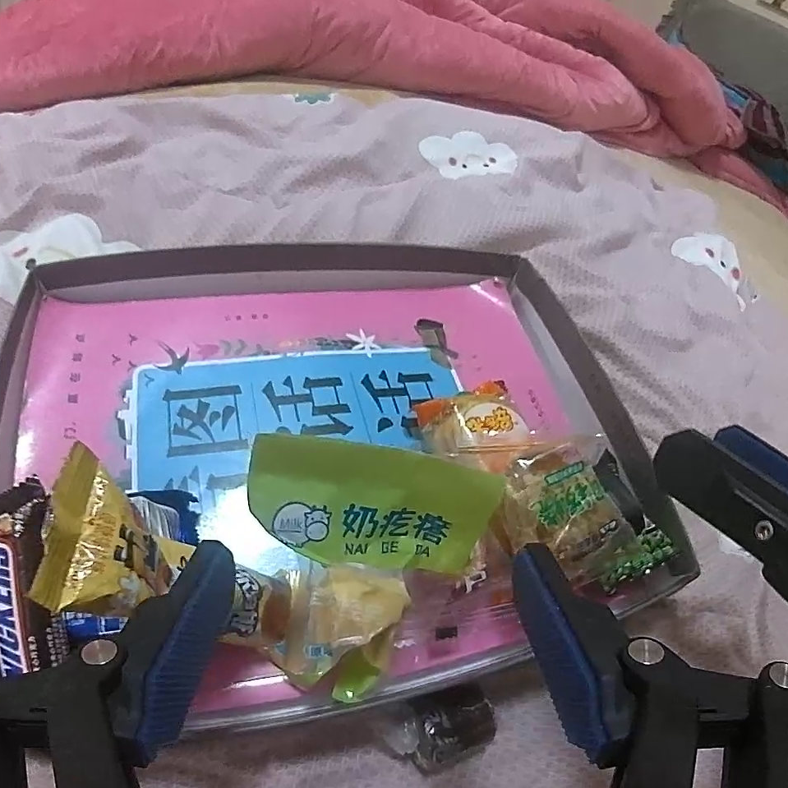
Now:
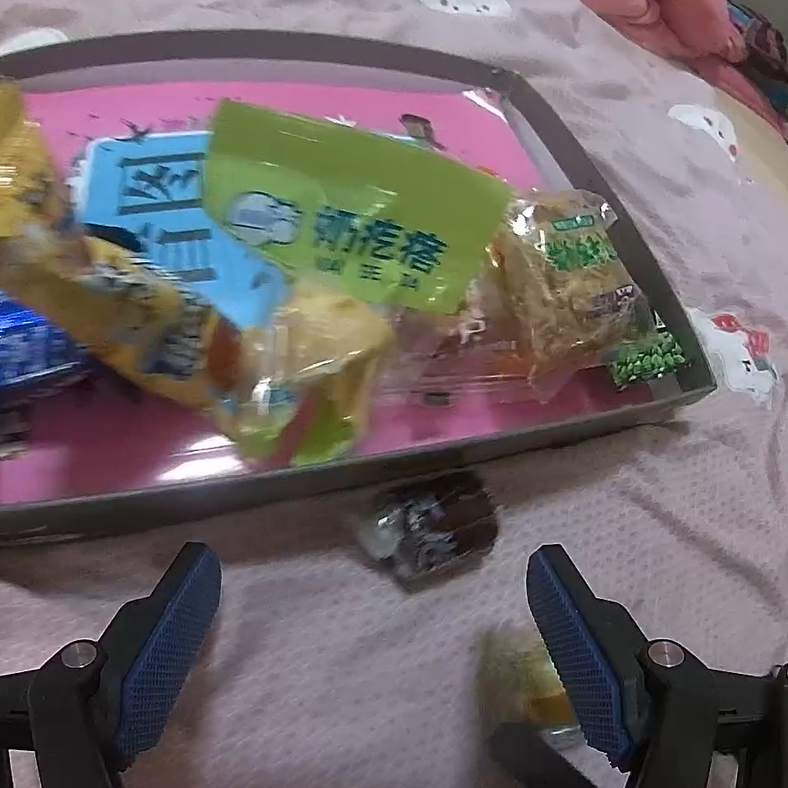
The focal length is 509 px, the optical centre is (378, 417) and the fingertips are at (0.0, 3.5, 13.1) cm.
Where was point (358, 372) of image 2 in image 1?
[382, 636]
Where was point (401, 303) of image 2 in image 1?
[416, 566]
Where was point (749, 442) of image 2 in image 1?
[738, 606]
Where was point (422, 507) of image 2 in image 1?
[435, 719]
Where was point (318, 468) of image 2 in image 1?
[353, 708]
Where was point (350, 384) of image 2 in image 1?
[376, 644]
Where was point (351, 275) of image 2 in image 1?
[374, 553]
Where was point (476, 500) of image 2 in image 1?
[479, 709]
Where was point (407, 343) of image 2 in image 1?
[421, 597]
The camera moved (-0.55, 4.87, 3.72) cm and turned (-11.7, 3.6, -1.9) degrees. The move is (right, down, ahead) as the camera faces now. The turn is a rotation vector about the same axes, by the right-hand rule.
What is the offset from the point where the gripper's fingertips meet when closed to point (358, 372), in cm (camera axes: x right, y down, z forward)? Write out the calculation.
Match in image 1: (382, 636)
Lens distortion: too large to triangulate
Depth by eye ≈ 12.5 cm
Right of the camera = (x - centre x) · depth / focal length = (358 - 378) · 12.5 / 509 = -0.5 cm
Down from the camera = (y - centre y) · depth / focal length = (372 - 417) · 12.5 / 509 = -1.1 cm
Offset = (right, down, depth) - fingertips = (-0.5, -1.1, 12.5) - (0.0, 3.5, 13.1) = (-0.5, -4.6, -0.6) cm
Between the fingers? no
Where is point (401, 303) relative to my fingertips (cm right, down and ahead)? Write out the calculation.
Match in image 1: (416, 566)
Lens distortion: small
With the camera's turn undone = (416, 566) rotated by (11.7, -3.6, 1.9) degrees = (380, 458)
Shift in y = 458 - 303 = 155 px
Pixels from centre = 458 - 417 = 41 px
Depth = (focal length · move down - pixels from centre · move ahead) / shift = (509 · 4.87 - 41 · 3.72) / 155 = (2478.83 - 152.52) / 155 = 2326.31 / 155 = 15.0 cm
Right of the camera = (x - centre x) · depth / focal length = (401 - 378) · 15.0 / 509 = 0.7 cm
Down from the camera = (y - centre y) · depth / focal length = (303 - 417) · 15.0 / 509 = -3.4 cm
Offset = (right, down, depth) - fingertips = (0.7, -3.4, 15.0) - (0.0, 3.5, 13.1) = (0.7, -6.9, 1.9) cm
Between the fingers? no
